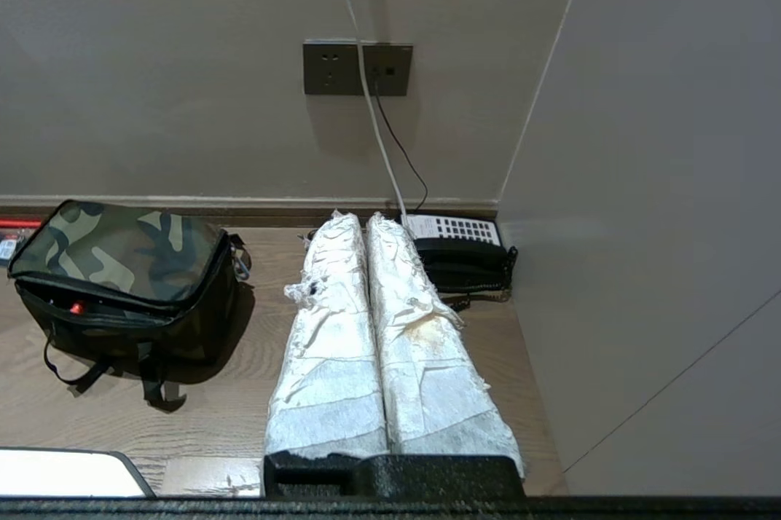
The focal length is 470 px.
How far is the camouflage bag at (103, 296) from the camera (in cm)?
73.0
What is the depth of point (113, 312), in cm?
73.1
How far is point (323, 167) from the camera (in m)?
0.931
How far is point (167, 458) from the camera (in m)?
0.724
